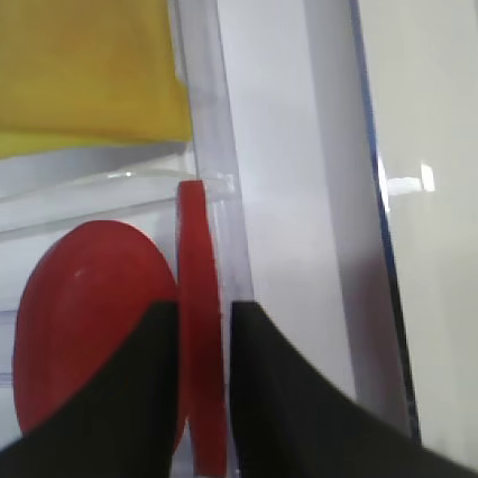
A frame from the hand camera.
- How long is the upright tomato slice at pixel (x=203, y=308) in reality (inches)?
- 2.7 inches
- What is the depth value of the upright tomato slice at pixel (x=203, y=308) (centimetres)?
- 11.4 centimetres
